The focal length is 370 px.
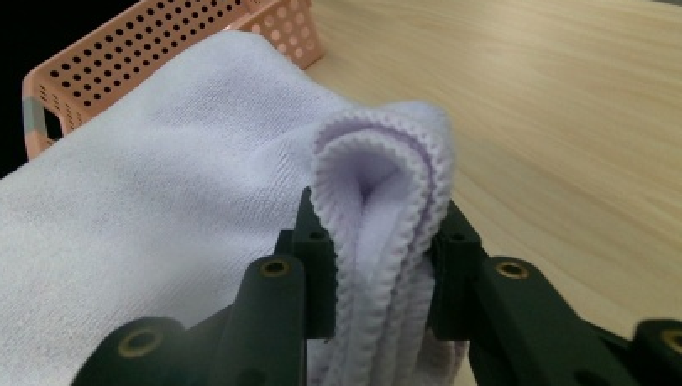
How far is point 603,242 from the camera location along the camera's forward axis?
0.21 metres

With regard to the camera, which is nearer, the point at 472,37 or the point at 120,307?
the point at 120,307

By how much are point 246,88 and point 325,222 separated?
0.339 ft

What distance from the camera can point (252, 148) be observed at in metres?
0.15

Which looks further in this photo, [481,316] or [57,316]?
[57,316]

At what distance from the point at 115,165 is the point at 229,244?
0.06 m

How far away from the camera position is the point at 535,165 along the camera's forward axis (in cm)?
25.1

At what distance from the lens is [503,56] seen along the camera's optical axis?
12.58 inches

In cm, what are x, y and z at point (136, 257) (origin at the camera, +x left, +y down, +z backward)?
(6.6, 2.1, -11.7)

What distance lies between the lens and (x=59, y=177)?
0.457 feet

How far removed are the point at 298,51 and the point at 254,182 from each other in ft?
0.95

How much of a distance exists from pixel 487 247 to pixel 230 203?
0.549 ft

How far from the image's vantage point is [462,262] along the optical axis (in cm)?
7.5

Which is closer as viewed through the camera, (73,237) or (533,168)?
(73,237)

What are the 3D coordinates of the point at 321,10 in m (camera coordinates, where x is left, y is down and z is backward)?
(0.025, -0.234, -0.464)

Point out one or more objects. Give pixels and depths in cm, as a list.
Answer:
- towel (378, 207): 8.6 cm

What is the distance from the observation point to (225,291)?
0.12m

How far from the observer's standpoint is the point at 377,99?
0.34m
